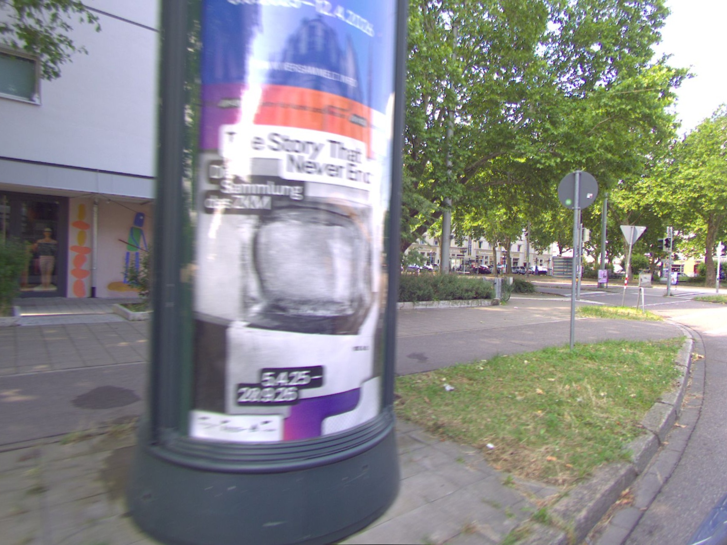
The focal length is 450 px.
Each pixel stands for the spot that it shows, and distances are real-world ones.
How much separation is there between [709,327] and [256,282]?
13474 mm

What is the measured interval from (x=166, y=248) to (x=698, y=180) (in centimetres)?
5169

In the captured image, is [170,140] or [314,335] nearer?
[170,140]

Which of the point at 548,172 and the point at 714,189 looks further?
the point at 714,189

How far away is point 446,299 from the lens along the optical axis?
13.1 m

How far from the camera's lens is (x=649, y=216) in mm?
48970

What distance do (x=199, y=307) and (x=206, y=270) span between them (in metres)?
0.19

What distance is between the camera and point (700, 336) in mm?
9968

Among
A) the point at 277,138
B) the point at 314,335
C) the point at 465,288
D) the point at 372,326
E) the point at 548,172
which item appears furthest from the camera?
the point at 548,172

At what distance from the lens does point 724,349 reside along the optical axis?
8175mm

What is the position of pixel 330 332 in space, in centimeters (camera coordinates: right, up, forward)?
(-59, -101, 790)

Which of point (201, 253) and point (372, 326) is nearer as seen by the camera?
point (201, 253)

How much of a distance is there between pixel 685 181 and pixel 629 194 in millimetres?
4915

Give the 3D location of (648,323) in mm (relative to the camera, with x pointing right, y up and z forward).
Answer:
(7456, -1291, 11564)

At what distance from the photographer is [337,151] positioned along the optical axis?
7.84 ft

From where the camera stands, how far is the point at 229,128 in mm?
2270

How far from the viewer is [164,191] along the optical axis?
2.31 meters

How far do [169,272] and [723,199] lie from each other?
51.6 m

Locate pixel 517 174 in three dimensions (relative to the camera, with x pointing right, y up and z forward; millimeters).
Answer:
(10008, 6132, 28862)

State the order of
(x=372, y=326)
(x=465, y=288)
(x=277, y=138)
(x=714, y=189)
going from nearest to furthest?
(x=277, y=138)
(x=372, y=326)
(x=465, y=288)
(x=714, y=189)

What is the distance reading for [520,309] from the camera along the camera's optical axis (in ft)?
43.3

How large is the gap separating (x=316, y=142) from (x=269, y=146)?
0.23 metres

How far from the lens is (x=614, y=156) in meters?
22.6
